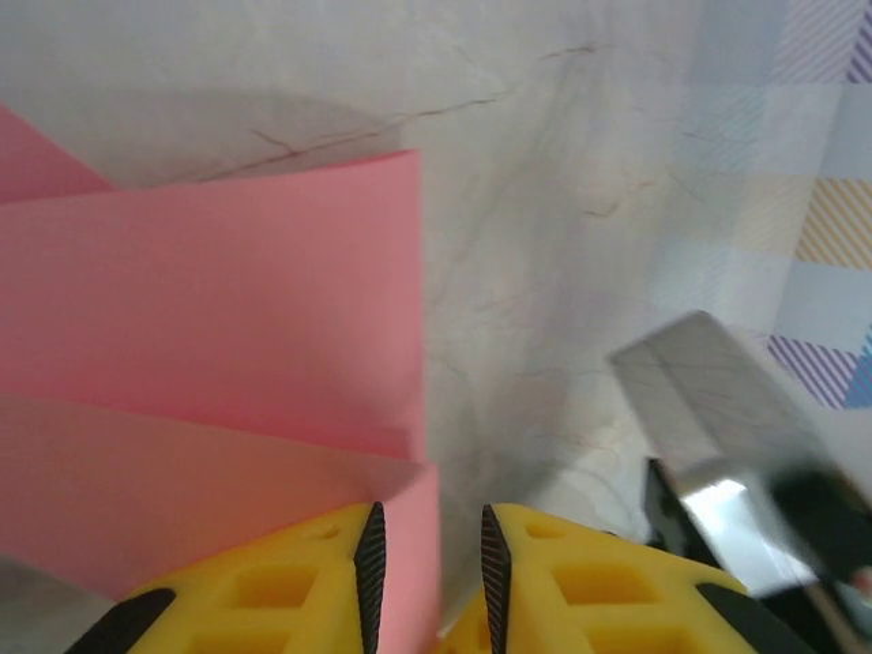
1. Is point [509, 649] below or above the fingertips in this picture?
Below
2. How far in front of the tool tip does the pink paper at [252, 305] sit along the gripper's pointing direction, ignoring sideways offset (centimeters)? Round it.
Around 1 cm
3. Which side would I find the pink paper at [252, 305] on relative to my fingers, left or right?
Left
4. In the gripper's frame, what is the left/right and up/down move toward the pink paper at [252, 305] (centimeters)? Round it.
3 cm left / 4 cm up
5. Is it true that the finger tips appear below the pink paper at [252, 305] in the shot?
Yes
